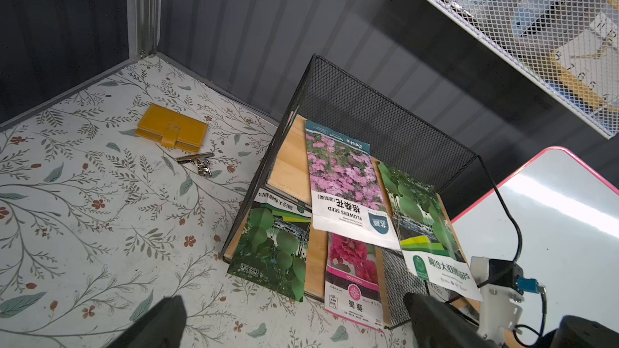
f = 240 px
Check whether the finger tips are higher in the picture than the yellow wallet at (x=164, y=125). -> No
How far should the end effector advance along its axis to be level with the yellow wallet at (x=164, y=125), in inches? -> 14.1 inches
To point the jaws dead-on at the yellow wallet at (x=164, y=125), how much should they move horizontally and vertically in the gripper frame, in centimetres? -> Left: 23.1 centimetres, down: 3.9 centimetres
